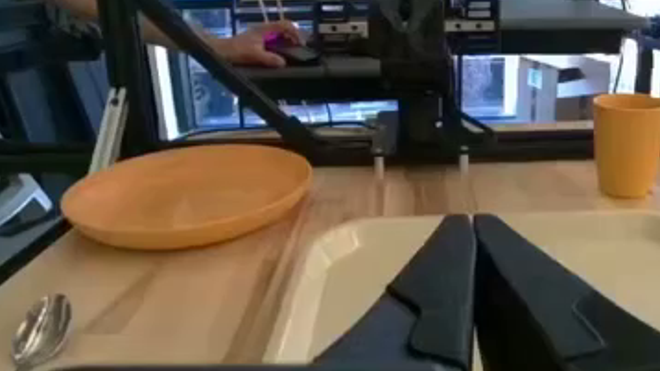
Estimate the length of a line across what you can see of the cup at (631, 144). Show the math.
Actual span ≈ 11.9 cm
Edge pixels: (631, 95), (631, 198)
Span in the image = 198 - 95 = 103 px
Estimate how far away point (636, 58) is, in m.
2.880
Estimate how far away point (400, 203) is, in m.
0.656
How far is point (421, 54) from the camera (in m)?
0.588
